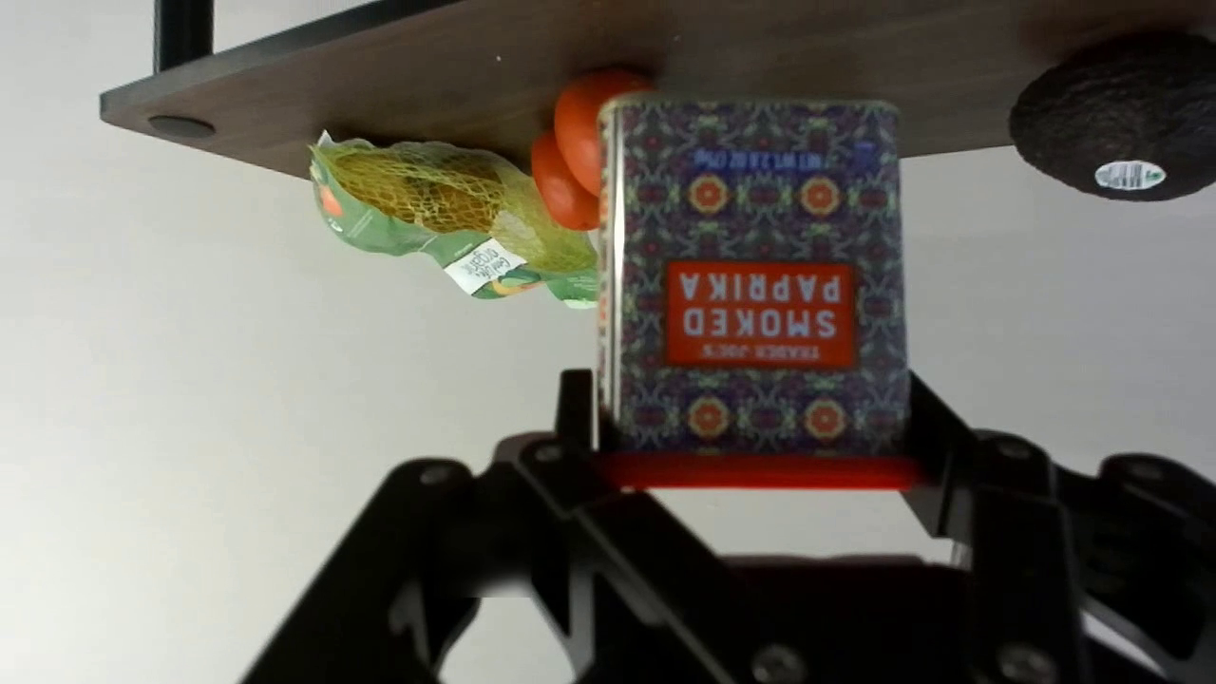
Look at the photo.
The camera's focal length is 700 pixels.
[INFO] the container width (centimeters): 6.1
[INFO] 3D distance between the top shelf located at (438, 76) and the dark avocado located at (1120, 113) (centimeters): 29.7
